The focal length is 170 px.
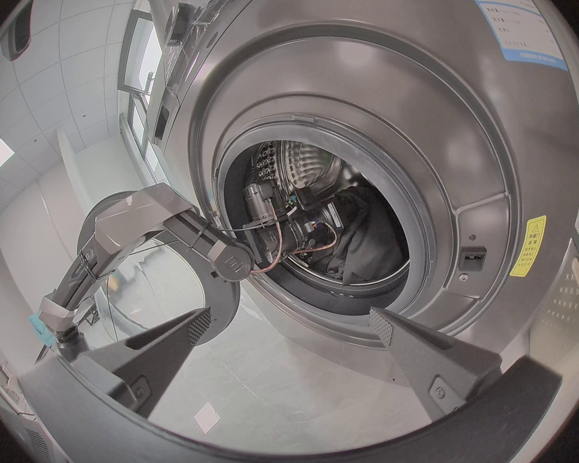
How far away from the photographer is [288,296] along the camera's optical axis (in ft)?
1.120

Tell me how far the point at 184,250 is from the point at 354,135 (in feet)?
1.147

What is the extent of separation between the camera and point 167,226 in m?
0.191

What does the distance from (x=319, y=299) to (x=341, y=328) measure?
0.070 m

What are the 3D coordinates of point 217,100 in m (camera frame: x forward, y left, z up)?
(0.153, 0.082, 0.149)

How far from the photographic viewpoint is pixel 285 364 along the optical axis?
51.3 cm

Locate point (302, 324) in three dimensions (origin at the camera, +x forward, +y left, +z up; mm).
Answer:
(376, -32, -219)

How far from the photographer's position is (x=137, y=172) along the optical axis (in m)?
2.481

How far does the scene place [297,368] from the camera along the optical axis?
1.584ft

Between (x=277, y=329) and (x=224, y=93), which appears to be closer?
(x=224, y=93)

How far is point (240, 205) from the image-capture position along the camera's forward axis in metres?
0.296

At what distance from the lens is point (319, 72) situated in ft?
0.300

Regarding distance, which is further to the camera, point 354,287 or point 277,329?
point 277,329

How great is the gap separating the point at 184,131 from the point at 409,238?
0.329m

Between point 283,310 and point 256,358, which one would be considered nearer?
point 283,310

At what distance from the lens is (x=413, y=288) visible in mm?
148

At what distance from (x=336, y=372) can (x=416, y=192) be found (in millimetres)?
564
